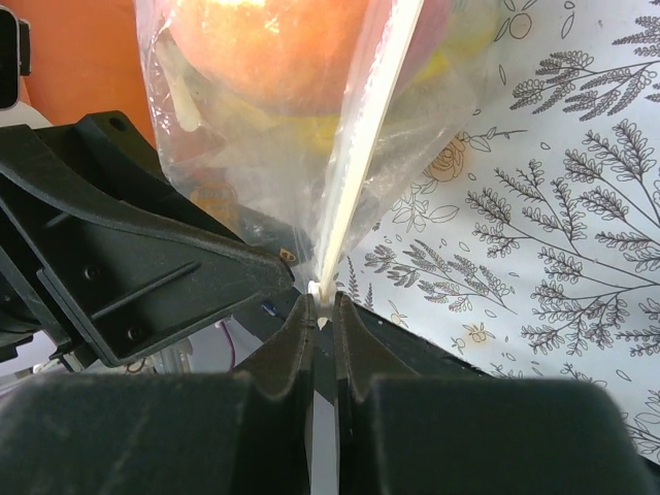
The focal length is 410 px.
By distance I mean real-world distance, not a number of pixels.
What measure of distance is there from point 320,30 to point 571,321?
155mm

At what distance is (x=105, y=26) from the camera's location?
0.34 metres

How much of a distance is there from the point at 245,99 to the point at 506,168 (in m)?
0.12

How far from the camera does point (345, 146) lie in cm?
11.5

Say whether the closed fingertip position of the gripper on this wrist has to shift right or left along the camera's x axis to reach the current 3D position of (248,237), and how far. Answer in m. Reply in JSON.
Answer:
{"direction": "left", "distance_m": 0.032}

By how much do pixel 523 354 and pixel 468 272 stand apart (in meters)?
0.05

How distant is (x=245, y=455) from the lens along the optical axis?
41 mm

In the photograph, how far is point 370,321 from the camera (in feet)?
0.97

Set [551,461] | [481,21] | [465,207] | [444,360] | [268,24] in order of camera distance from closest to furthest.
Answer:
[551,461] → [268,24] → [481,21] → [465,207] → [444,360]

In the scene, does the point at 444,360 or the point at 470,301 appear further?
the point at 444,360

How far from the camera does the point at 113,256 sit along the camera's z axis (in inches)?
6.17

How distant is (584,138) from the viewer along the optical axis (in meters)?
0.15

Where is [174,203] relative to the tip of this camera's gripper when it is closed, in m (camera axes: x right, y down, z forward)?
(-0.067, -0.040, 0.027)

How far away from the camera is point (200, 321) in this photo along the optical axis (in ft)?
0.53

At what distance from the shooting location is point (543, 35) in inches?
6.06

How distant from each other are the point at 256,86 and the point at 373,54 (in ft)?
0.13

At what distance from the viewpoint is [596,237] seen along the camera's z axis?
0.16 m

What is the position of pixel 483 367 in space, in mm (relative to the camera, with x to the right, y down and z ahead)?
(84, 64, 222)

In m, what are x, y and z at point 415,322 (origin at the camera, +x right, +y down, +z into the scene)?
(0.054, 0.044, 0.257)

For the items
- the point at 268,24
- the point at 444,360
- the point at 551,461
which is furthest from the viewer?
the point at 444,360

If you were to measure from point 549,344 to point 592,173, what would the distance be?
8.0cm

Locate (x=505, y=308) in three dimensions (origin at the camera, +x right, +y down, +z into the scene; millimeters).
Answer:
(87, 28, 201)

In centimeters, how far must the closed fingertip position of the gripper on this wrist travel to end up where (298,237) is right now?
2.7

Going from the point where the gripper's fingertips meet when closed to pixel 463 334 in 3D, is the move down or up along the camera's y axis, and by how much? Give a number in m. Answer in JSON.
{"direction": "down", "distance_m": 0.027}

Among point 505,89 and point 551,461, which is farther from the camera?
point 505,89

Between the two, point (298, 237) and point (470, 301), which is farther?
point (470, 301)

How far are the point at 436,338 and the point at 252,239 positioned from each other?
0.14 m
